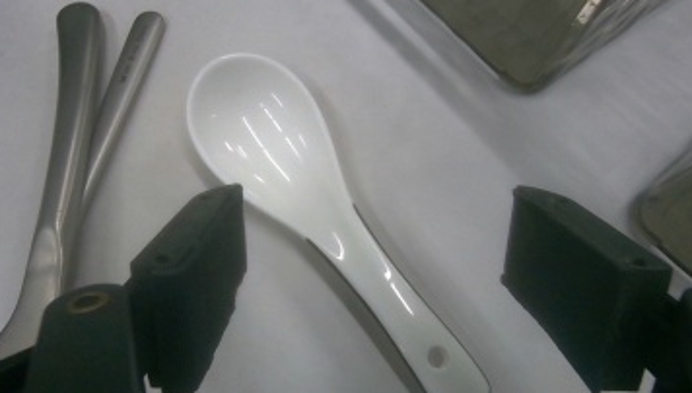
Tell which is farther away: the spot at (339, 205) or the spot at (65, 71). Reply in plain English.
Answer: Depth comparison of the spot at (339, 205) and the spot at (65, 71): the farther is the spot at (65, 71).
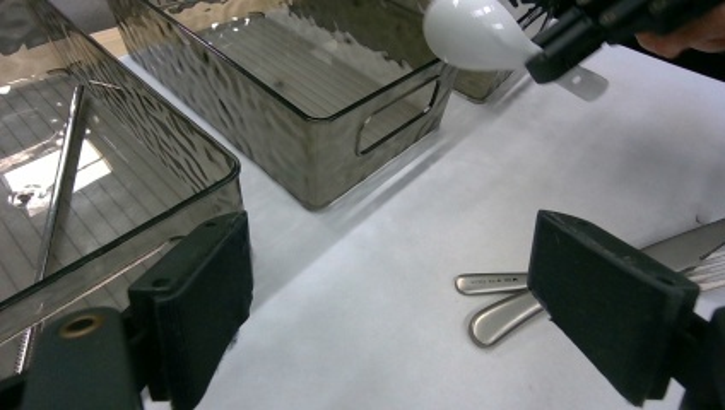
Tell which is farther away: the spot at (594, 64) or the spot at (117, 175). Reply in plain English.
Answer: Depth comparison of the spot at (594, 64) and the spot at (117, 175): the farther is the spot at (594, 64).
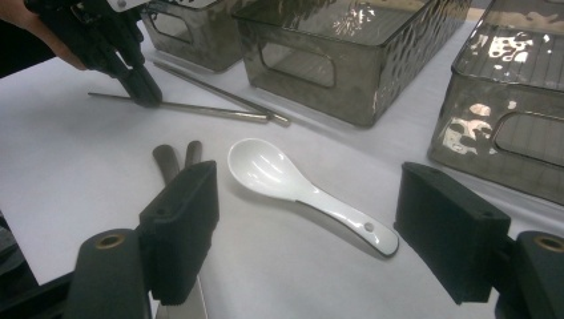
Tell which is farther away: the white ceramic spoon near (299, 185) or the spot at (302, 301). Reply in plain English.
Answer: Depth comparison of the white ceramic spoon near (299, 185) and the spot at (302, 301): the farther is the white ceramic spoon near (299, 185).
